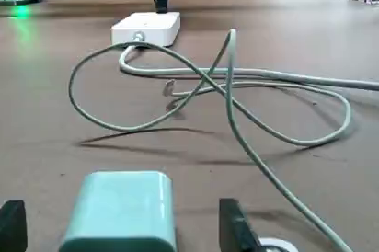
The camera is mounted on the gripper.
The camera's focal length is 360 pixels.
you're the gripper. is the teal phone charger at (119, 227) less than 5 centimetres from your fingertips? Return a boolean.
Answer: true
